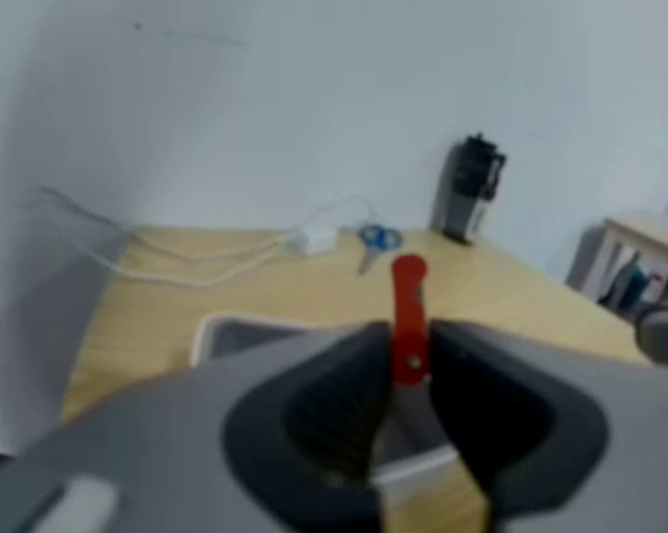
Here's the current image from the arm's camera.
how far away is the point at (305, 262) from the camera in this shot
Round it.
38 cm
Range to the point at (334, 31)? Round it.
30 cm
which is nearer, the point at (649, 112) or the point at (237, 335)
The point at (237, 335)
What depth would a depth sensor at the camera report for the point at (337, 124)? Round it.
37 cm
What's the distance to the point at (308, 301) from the camera position? Round it.
32 cm
Where along the depth axis is the point at (493, 168), counting from the camera? Round it.
40 cm
